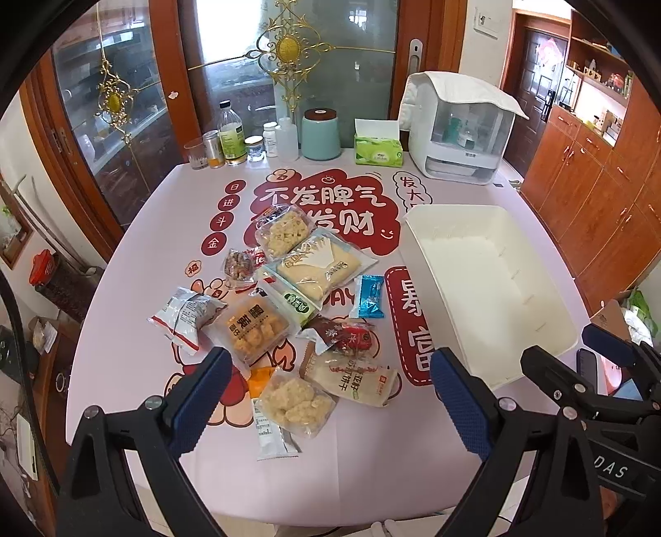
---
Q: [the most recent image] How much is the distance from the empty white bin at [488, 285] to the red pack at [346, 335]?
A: 287mm
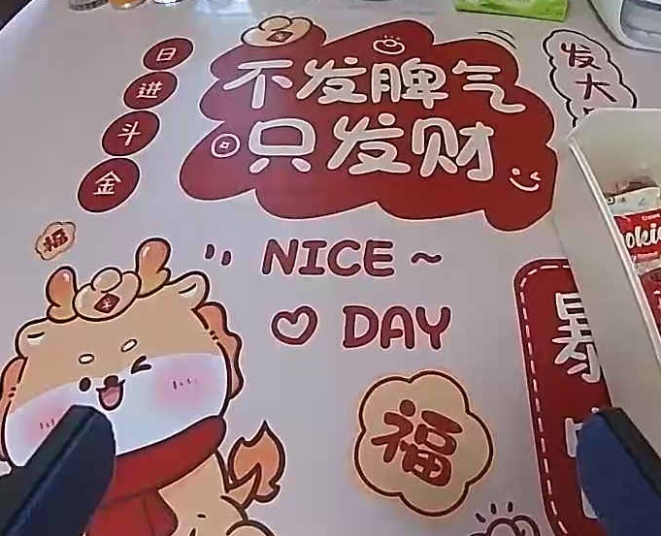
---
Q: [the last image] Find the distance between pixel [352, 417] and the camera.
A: 338mm
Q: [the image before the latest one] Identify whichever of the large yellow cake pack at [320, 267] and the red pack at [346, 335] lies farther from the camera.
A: the large yellow cake pack
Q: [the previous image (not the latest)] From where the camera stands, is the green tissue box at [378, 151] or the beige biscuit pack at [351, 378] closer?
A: the beige biscuit pack
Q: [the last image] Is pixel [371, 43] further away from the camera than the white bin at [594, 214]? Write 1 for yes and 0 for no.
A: 1
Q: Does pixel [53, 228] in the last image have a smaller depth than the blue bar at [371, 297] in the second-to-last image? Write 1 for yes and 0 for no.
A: 0
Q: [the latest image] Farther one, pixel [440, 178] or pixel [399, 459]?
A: pixel [440, 178]
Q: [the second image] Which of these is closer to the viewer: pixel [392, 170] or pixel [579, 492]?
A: pixel [579, 492]
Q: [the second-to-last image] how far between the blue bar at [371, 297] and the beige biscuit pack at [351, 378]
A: 122mm
